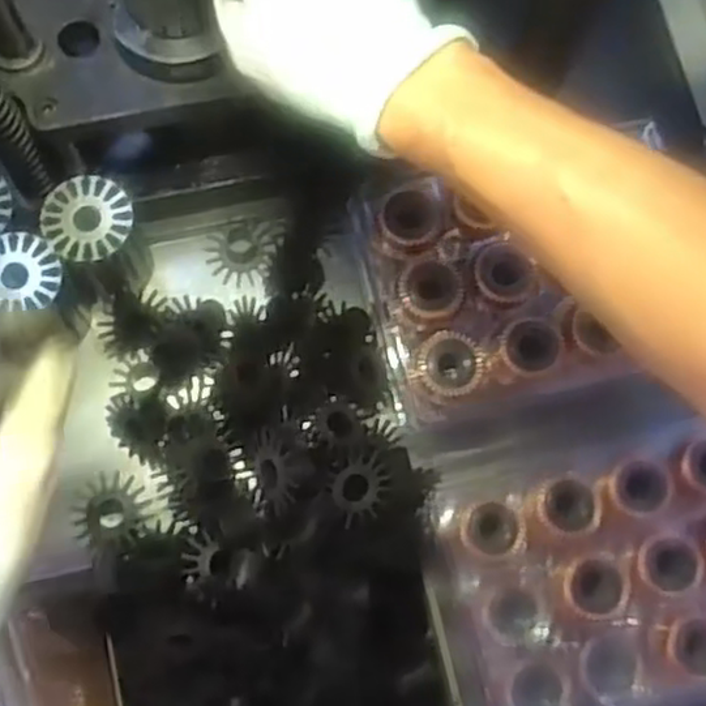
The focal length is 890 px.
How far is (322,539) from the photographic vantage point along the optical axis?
527mm

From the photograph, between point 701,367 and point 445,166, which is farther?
point 445,166

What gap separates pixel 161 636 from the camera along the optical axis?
20.69 inches

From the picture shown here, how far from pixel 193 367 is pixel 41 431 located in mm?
213

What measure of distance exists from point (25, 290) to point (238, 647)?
0.822 feet

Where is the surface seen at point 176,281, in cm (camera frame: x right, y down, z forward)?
(-12.1, -4.9, 60.8)

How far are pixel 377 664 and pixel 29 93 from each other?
1.327 ft

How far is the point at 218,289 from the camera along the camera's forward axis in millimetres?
606

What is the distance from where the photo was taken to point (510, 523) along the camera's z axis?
1.679 ft

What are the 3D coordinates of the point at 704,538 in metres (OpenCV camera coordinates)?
(0.203, 0.108, 0.517)

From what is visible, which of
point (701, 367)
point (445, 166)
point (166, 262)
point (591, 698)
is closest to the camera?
point (701, 367)

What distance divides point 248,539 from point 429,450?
139 millimetres

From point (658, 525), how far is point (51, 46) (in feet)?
1.48

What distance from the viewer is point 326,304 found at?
569 mm

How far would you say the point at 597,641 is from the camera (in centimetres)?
53.0

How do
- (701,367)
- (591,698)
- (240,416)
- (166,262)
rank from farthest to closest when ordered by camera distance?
1. (166,262)
2. (240,416)
3. (591,698)
4. (701,367)

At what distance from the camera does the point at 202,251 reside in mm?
610

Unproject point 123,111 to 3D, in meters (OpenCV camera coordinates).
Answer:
(-0.134, -0.140, 0.519)

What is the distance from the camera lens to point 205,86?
51.3cm

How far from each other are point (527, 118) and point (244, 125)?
265mm

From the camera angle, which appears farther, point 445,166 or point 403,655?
point 403,655

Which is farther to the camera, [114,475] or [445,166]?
[114,475]

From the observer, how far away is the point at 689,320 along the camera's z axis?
1.031 ft
